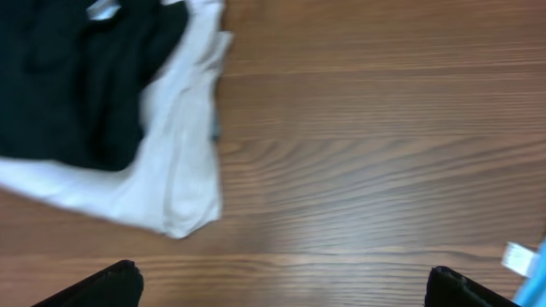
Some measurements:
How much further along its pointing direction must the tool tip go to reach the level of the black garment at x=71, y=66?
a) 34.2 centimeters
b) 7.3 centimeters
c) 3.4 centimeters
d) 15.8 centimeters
d
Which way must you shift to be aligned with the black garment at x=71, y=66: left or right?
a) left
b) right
a
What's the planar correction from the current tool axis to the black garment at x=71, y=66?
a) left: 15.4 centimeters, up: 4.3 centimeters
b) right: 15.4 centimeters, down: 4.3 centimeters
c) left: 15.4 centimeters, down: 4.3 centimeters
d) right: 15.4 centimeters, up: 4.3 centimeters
a
